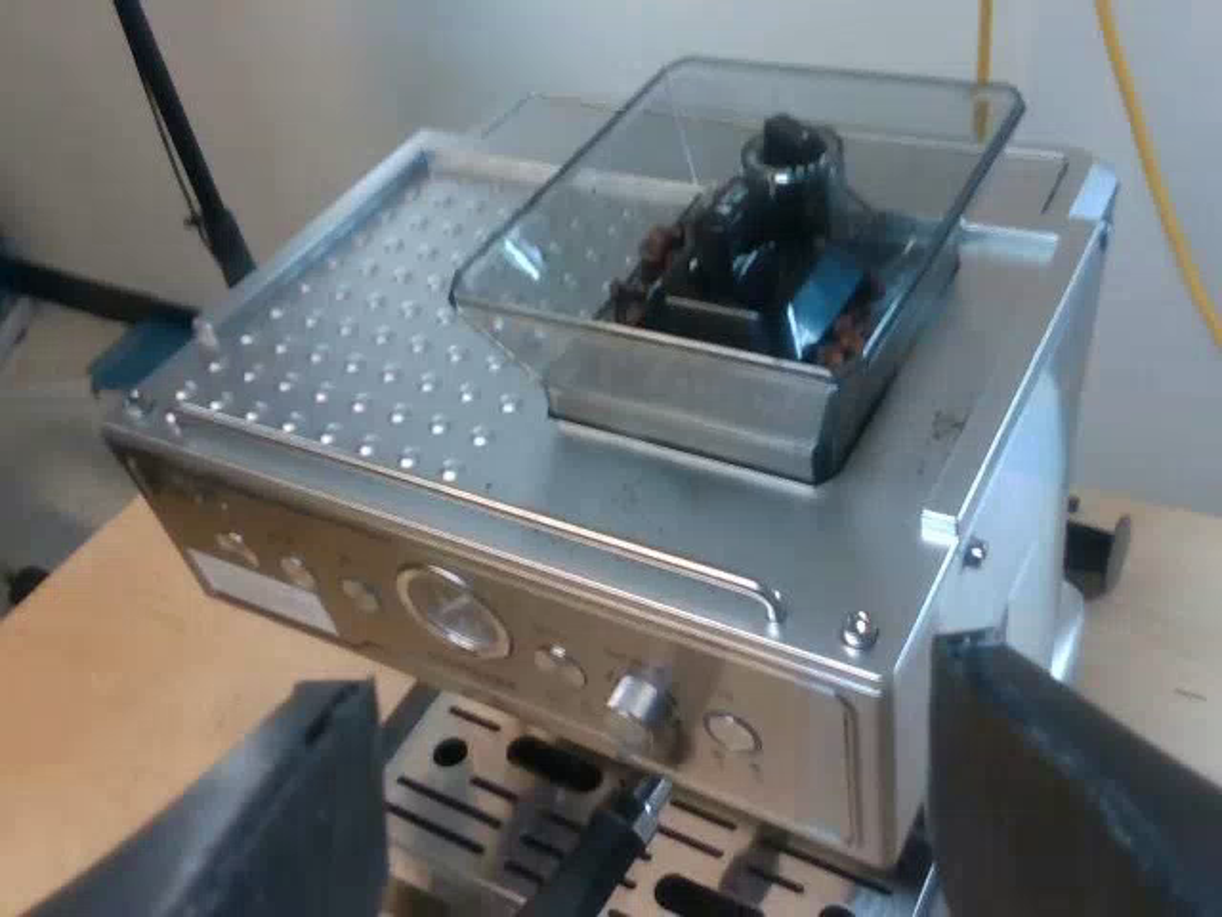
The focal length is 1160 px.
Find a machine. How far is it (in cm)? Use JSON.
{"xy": [642, 440], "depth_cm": 37.9}
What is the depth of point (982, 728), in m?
0.102
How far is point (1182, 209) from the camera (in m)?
1.121
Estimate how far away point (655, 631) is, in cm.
33.8
